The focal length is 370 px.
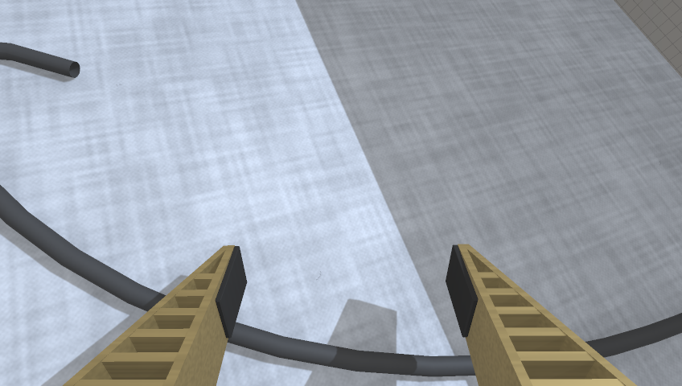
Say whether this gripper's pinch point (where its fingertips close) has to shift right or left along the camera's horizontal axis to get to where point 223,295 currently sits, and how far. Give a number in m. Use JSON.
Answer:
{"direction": "left", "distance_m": 0.027}

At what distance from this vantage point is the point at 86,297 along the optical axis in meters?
0.097

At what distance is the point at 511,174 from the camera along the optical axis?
145 millimetres

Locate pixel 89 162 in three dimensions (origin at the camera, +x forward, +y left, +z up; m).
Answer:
(0.112, 0.075, 0.009)

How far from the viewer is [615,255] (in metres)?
0.138

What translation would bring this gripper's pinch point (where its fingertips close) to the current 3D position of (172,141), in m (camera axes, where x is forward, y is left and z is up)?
(0.022, 0.056, 0.035)

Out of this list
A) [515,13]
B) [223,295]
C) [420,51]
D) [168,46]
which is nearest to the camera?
[223,295]

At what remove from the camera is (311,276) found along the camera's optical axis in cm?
11.1

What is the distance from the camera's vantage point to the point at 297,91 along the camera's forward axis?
0.462 feet

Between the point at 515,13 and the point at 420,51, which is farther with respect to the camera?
the point at 515,13

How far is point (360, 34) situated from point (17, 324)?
15.1cm

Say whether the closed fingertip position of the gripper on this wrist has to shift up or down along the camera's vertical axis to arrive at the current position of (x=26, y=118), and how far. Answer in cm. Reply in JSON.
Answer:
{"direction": "up", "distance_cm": 4.1}

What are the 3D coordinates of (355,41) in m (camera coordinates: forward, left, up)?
(0.159, -0.006, 0.064)

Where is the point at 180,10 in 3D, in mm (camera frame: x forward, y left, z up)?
(146, 63, 71)

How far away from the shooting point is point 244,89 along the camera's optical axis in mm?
136

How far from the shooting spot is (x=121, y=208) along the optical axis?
0.108 meters

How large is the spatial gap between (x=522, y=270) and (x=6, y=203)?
0.154 meters

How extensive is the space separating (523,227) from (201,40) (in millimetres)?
138

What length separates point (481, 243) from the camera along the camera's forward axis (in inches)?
5.06

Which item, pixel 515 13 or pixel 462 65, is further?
pixel 515 13

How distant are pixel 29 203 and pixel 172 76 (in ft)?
0.193

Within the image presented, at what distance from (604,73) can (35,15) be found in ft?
0.801

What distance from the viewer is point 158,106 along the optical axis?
0.412 feet

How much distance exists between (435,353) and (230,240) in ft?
0.224

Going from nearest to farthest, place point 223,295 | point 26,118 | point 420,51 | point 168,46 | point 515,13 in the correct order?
point 223,295 → point 26,118 → point 168,46 → point 420,51 → point 515,13

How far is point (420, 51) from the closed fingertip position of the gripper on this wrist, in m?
0.109

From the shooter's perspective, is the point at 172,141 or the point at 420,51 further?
the point at 420,51
